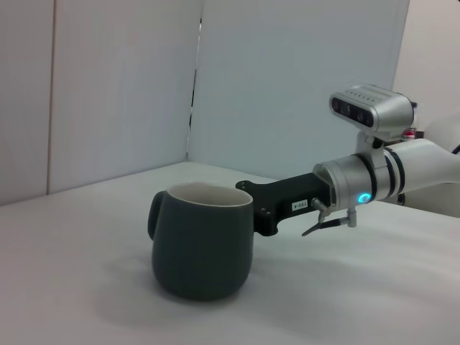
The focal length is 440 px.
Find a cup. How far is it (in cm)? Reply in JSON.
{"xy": [200, 222], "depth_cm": 37.6}
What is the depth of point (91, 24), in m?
0.636
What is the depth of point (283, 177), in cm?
91.3
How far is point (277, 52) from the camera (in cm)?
87.7
